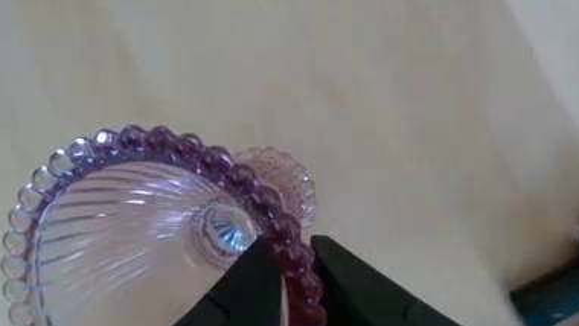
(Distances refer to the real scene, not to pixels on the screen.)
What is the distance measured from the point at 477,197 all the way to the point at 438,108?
0.216 feet

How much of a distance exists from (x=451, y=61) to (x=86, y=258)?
277 millimetres

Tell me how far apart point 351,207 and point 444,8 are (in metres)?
0.189

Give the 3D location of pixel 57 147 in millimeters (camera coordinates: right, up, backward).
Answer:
(-91, 6, -187)

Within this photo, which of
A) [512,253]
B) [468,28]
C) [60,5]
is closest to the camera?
[60,5]

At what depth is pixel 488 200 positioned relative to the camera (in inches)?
13.41

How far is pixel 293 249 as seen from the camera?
92 millimetres

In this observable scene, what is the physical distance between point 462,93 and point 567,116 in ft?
0.227

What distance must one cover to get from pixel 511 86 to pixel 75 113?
26.8cm

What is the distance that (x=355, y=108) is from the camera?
18.6 centimetres

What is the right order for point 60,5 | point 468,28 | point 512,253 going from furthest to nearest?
point 512,253
point 468,28
point 60,5

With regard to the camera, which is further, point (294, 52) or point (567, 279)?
point (567, 279)

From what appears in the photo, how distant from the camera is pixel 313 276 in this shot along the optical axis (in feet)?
0.297

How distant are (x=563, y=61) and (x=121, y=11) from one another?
0.278 m

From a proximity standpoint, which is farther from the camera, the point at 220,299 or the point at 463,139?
the point at 463,139

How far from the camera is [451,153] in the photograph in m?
0.336

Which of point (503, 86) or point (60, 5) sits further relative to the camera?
point (503, 86)

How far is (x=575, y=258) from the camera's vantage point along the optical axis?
34.6cm

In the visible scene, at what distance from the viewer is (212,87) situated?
184 millimetres

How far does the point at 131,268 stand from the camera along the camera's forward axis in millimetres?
115

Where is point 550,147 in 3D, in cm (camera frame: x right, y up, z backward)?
(17.0, 1.0, -33.6)

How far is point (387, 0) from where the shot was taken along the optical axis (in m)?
0.321

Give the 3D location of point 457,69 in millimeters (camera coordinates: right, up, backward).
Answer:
(107, 60, -328)
